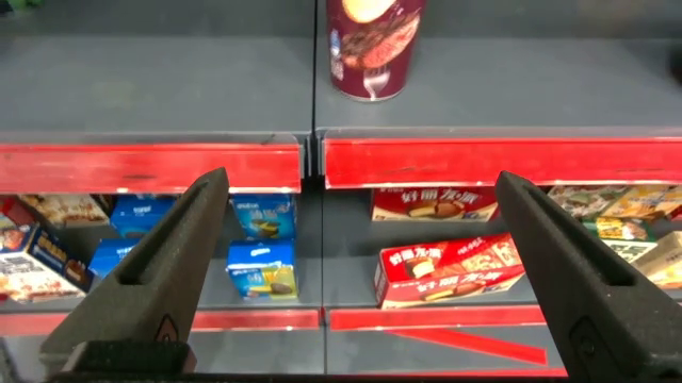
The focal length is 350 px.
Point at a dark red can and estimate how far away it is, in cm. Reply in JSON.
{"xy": [371, 48], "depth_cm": 27.4}
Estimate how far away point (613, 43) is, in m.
0.389
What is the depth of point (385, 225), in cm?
72.2
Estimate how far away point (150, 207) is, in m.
0.574
